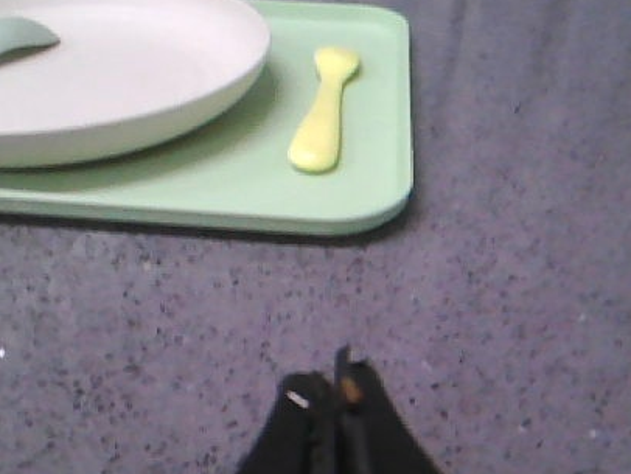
What's the distance to pixel column 174, row 19 from the camera position (cm)? Number only.

45.9

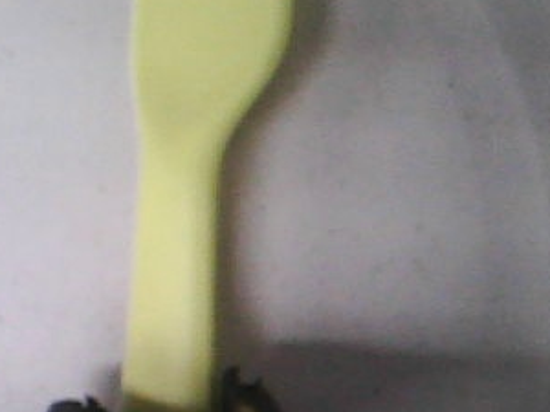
What's the distance to pixel column 162, row 361 from the camera position (cm)? Number only.

12.0

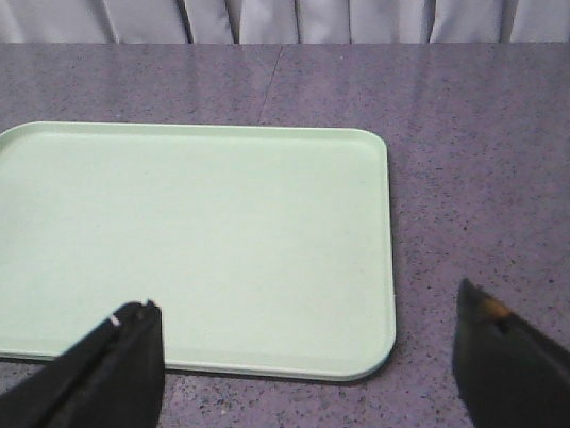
What's the distance to pixel column 169, row 159 from the camera position (cm)? Number only.

48.0

